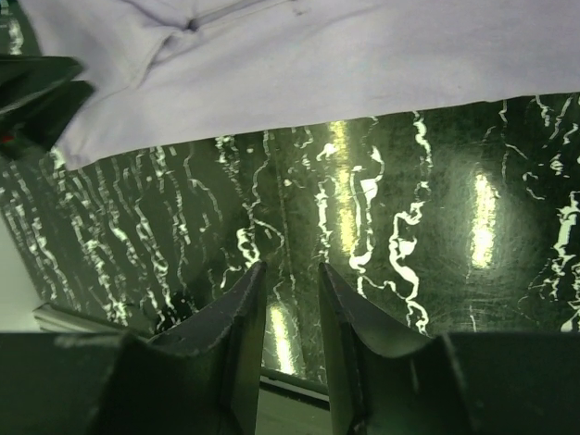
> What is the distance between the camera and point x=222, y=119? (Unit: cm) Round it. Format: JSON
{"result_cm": 35}
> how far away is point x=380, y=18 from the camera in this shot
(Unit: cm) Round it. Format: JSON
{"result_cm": 25}
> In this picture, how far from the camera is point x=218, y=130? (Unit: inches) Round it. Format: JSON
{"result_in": 14}
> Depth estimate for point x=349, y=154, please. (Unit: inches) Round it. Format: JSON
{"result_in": 12}
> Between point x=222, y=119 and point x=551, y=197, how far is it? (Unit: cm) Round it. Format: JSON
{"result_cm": 28}
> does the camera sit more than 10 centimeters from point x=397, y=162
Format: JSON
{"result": true}
